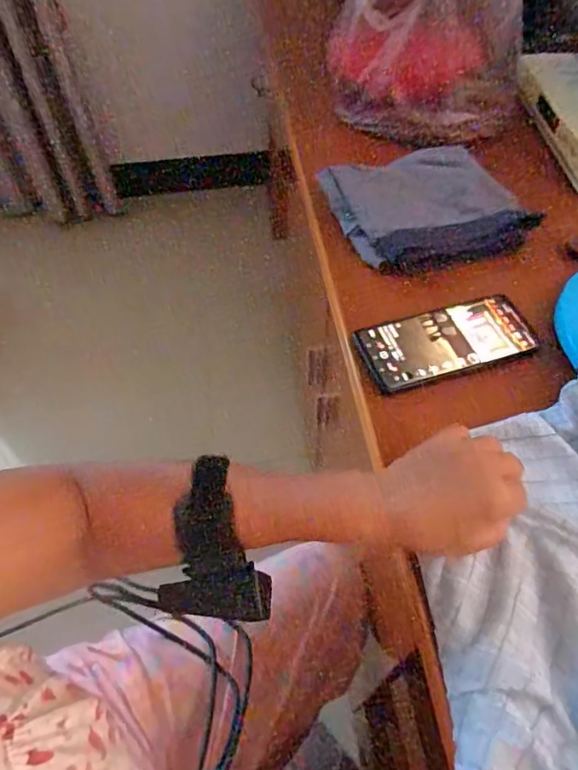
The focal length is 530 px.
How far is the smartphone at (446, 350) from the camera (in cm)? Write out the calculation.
Edges: (364, 365), (525, 320)
Real size across the line of sight ≈ 15.4 cm
Size in the image = √((525 − 364)² + (365 − 320)²) = 167 px
Depth = focal length × real size / size in the image = 530 × 15.4 / 167 = 48.9 cm
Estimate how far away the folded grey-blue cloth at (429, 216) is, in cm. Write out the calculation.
Edges: (353, 249), (541, 213)
Real size across the line of sight ≈ 21.1 cm
Size in the image = √((541 − 353)² + (249 − 213)²) = 191 px
Depth = focal length × real size / size in the image = 530 × 21.1 / 191 = 58.5 cm
